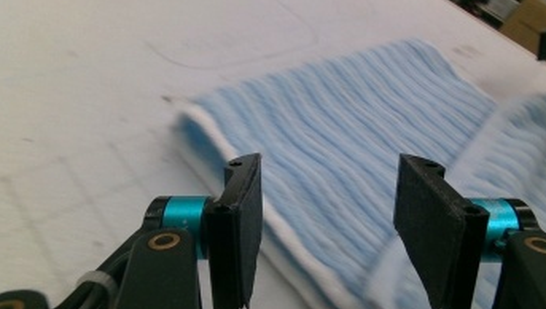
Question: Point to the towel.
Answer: (357, 134)

